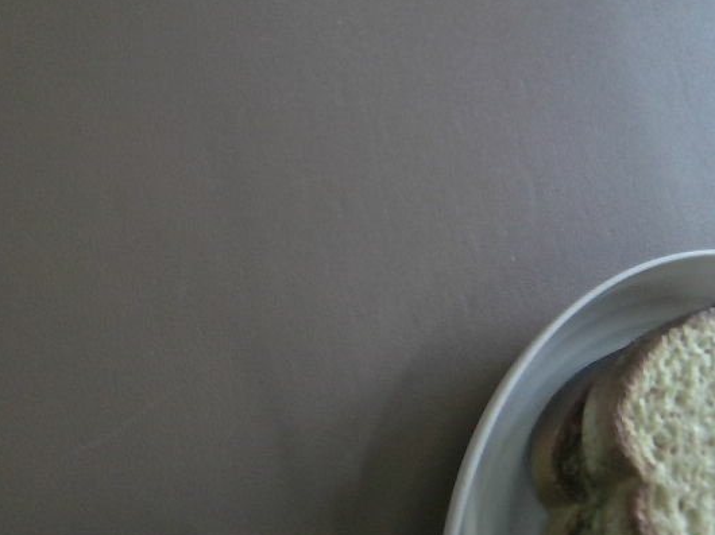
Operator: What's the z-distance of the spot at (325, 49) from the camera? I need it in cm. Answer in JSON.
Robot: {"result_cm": 19.7}
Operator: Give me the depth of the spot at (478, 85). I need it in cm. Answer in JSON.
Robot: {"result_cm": 21.0}
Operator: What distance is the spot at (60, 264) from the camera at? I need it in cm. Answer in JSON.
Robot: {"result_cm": 16.4}
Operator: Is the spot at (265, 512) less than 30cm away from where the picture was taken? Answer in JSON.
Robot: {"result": true}
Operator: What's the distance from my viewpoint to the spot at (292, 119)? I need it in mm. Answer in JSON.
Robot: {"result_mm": 189}
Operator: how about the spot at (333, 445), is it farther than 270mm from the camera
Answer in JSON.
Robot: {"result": false}
